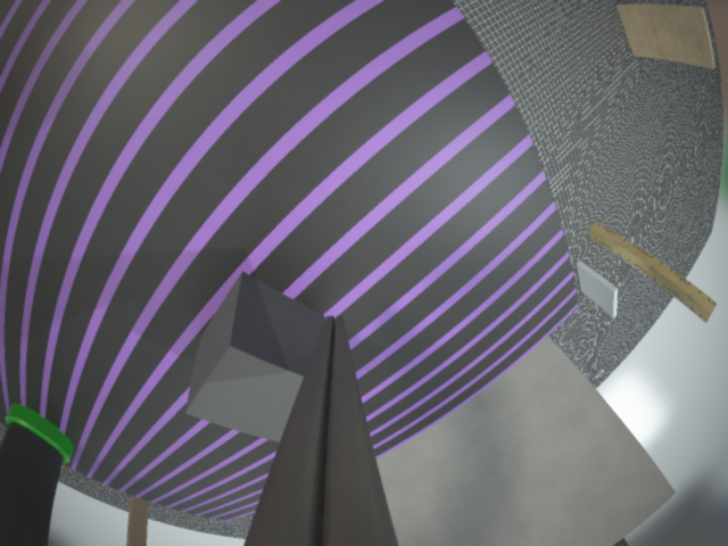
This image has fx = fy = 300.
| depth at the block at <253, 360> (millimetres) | 96 |
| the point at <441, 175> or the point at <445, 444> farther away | point at <445, 444> |
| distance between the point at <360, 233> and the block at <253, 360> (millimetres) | 75 |
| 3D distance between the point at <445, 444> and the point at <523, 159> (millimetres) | 558 |
